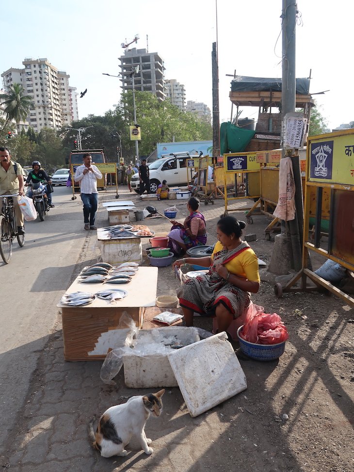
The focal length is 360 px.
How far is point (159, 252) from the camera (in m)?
6.41
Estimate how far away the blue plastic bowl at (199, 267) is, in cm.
597.3
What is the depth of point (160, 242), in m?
6.89
